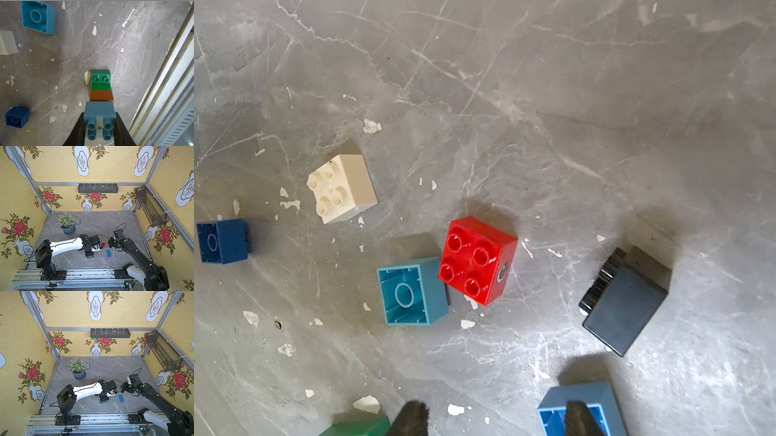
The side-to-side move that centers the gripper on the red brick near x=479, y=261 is 0.005 m to the left.
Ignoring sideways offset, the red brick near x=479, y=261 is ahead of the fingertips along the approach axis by 0.095 m.
